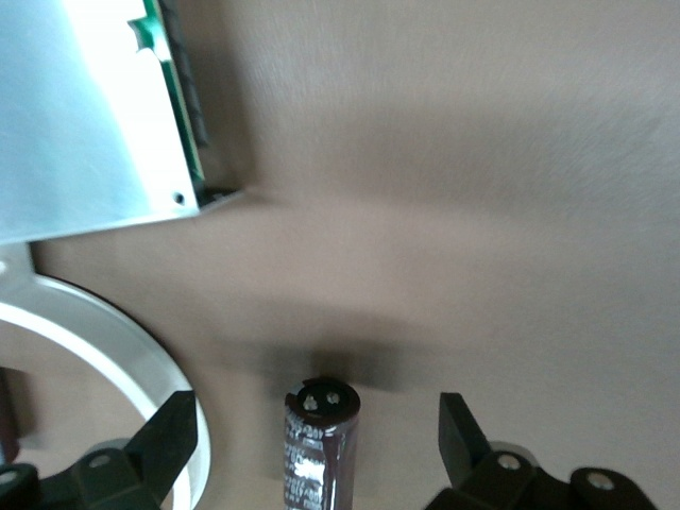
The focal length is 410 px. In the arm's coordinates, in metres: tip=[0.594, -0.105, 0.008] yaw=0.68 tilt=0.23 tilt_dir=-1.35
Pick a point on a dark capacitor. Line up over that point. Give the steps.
Dark capacitor: at (320, 447)
Where the gripper would land: (317, 415)
Error right in the picture: about 0.003 m
Error up in the picture: about -0.004 m
Picture right, in the arm's axes = (cos(yaw), sin(yaw)) = (cos(0.68), sin(0.68)) = (0.778, 0.629)
Picture up, in the arm's axes = (-sin(yaw), cos(yaw)) = (-0.629, 0.778)
Move = error right * picture right + error up * picture up = 0.003 * (0.778, 0.629) + (-0.004) * (-0.629, 0.778) = (0.005, -0.001) m
Target = tip + move = (0.594, -0.105) + (0.005, -0.001) = (0.599, -0.106) m
Length of the move = sqrt(0.005^2 + (-0.001)^2) = 0.005 m
Lined up before moving (within 0.02 m)? 0.005 < 0.02, so yes
